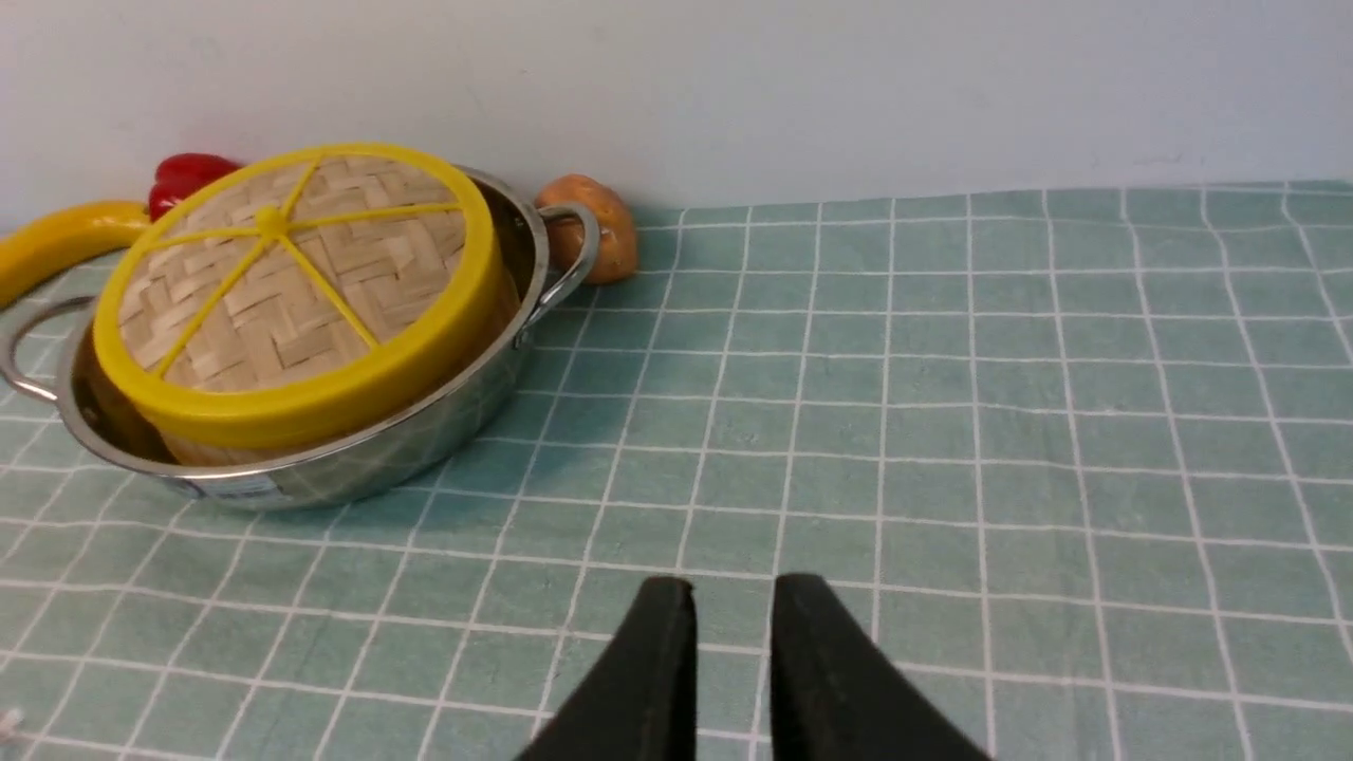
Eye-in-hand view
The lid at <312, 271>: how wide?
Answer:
22.2 cm
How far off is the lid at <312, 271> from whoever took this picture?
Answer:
51.5 cm
